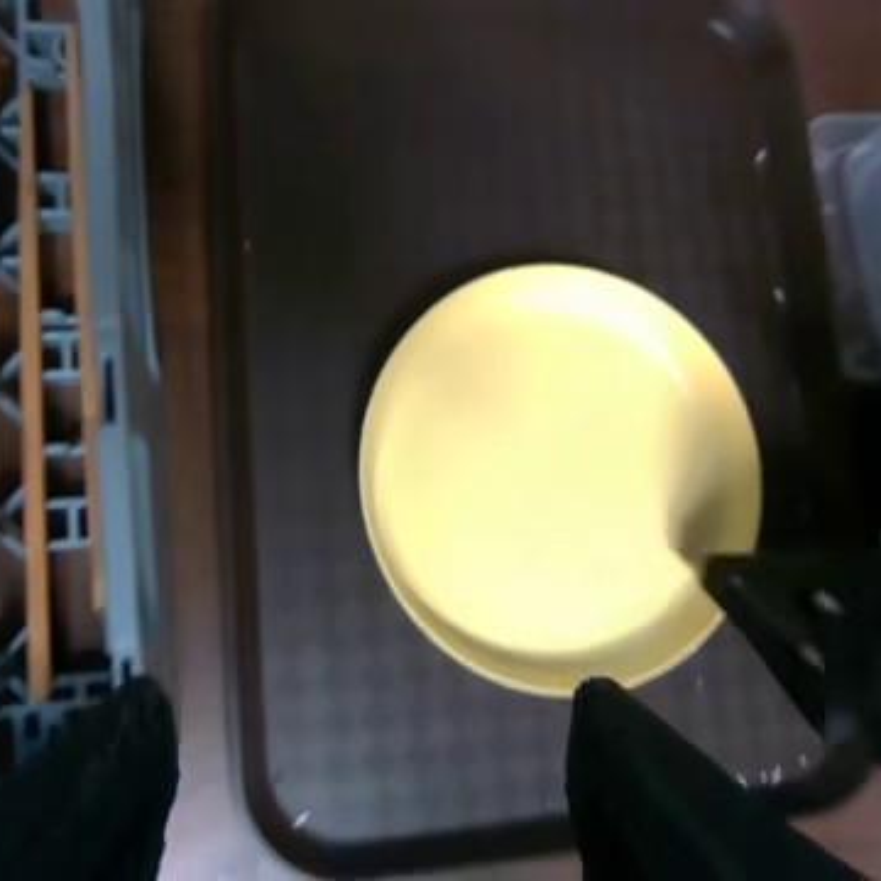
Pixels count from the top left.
* **gripper tip distance to the yellow plate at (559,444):** 283mm
